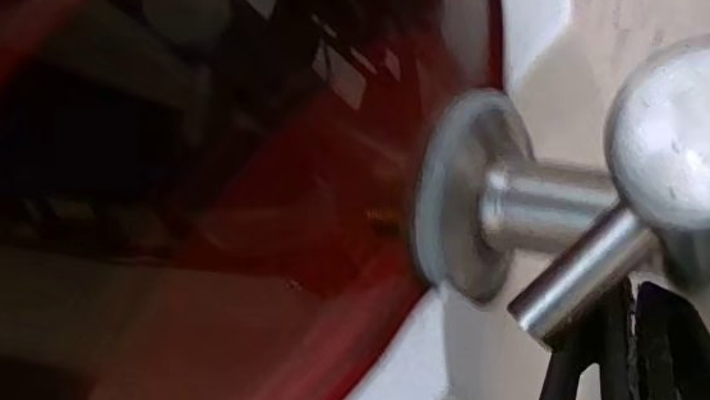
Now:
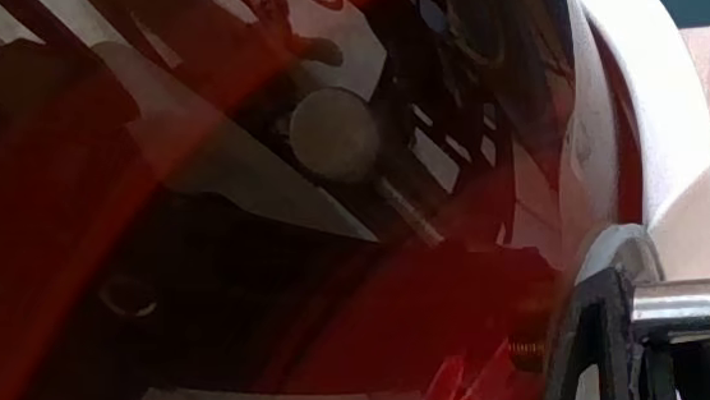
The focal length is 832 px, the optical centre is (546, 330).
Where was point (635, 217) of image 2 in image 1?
[496, 82]
